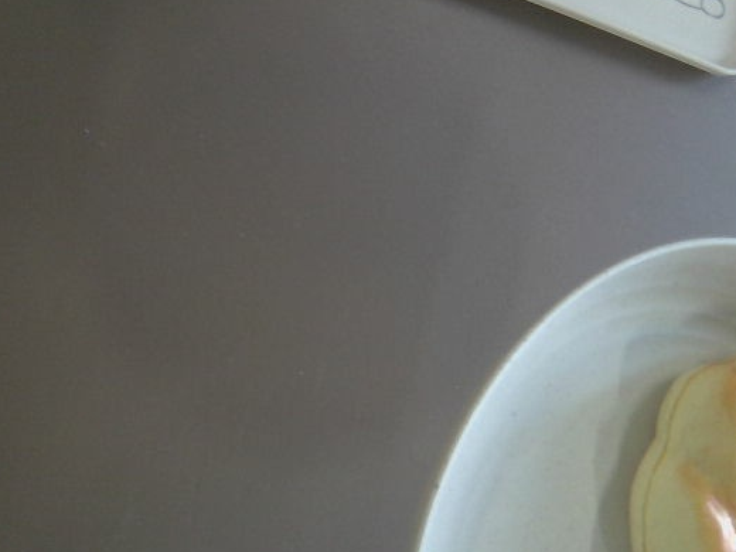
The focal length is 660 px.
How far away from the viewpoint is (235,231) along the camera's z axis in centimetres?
31.4

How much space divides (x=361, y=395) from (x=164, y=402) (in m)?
0.099

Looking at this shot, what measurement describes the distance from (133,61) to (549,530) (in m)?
0.254

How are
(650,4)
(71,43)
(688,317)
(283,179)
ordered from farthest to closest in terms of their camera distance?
(650,4), (283,179), (71,43), (688,317)

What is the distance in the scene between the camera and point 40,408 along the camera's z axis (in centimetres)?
28.0

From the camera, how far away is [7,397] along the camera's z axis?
0.904ft

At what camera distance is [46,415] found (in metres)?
0.281

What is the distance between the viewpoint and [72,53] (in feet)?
0.933

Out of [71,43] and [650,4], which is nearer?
[71,43]

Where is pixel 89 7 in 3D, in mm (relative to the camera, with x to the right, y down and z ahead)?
(-121, -116, 287)

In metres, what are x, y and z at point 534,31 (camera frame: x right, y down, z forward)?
(0.092, -0.135, 0.372)

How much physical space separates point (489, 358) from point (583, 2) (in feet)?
0.681

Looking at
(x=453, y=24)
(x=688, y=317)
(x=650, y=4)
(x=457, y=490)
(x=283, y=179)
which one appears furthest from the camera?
(x=650, y=4)

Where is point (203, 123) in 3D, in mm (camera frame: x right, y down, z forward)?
(-77, -71, 307)

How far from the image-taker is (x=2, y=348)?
27.5 centimetres

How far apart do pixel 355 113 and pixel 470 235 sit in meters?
0.090

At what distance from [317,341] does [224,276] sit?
2.25 inches

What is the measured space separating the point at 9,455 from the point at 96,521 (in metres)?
0.048

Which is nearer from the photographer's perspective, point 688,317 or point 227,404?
point 688,317

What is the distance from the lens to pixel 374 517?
343 mm

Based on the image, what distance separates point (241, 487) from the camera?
31.8 centimetres

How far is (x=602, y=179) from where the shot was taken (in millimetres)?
392

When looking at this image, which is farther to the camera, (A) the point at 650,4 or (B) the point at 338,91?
(A) the point at 650,4
